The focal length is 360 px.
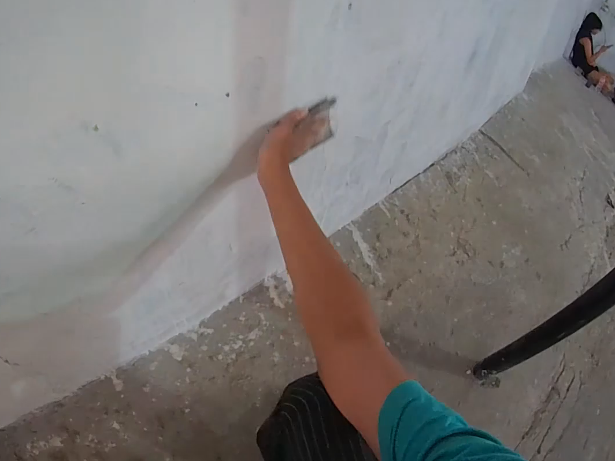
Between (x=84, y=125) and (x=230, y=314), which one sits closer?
(x=84, y=125)

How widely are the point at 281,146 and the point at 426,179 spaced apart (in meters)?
0.885

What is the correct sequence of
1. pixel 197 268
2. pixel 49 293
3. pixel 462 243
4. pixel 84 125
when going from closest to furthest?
pixel 84 125 → pixel 49 293 → pixel 197 268 → pixel 462 243

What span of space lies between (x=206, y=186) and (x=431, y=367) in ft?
2.403

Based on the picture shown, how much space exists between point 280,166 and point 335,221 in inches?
20.41

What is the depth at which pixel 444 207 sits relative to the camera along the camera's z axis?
1.180 m

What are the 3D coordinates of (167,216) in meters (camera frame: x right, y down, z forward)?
(-0.194, -0.020, 0.468)

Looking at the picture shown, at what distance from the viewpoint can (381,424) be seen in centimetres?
25.6

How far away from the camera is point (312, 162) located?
0.638 metres

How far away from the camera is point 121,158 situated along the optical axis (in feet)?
1.128

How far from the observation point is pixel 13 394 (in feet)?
1.515

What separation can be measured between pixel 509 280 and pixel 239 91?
3.511 ft

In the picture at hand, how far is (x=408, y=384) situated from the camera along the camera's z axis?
0.904 ft

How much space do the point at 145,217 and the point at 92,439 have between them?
0.573 m

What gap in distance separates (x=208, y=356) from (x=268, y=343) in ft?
0.482

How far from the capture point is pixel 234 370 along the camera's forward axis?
76.8 centimetres

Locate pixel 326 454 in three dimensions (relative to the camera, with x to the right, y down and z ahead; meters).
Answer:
(0.030, 0.214, 0.297)

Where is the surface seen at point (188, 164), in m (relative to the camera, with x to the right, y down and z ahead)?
(-0.146, -0.084, 0.422)

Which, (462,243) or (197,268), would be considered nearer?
(197,268)

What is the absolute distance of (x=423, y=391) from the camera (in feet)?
0.875

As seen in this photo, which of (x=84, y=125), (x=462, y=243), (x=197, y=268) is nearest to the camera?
(x=84, y=125)

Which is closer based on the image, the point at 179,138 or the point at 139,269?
the point at 179,138

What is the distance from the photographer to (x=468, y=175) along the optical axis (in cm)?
131.9
